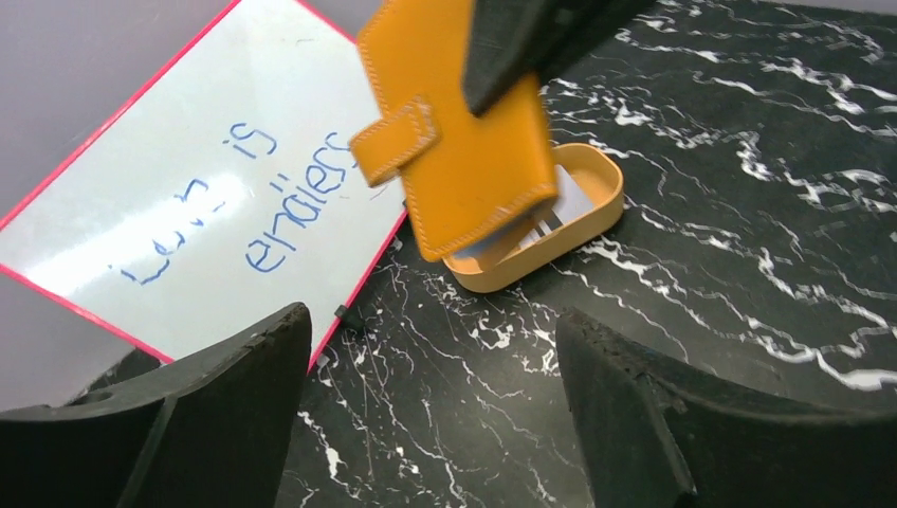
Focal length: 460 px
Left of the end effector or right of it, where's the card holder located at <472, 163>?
Right.
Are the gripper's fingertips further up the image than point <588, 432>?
Yes.
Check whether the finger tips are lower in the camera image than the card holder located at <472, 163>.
Yes.
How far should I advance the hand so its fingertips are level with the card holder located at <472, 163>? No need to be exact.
0.04 metres.
